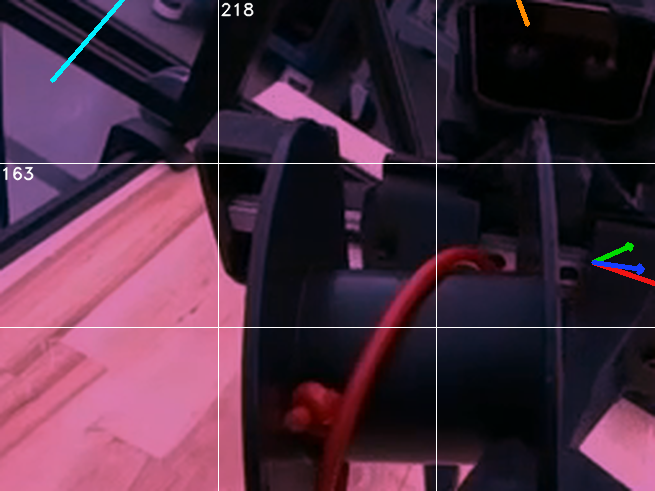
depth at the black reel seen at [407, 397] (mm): 116
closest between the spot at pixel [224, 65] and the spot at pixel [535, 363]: spot at pixel [535, 363]
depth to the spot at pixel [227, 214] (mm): 237
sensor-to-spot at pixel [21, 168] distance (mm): 1825
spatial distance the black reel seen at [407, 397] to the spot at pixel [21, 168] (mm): 1825
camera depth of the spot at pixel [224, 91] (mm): 690
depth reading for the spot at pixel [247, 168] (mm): 221
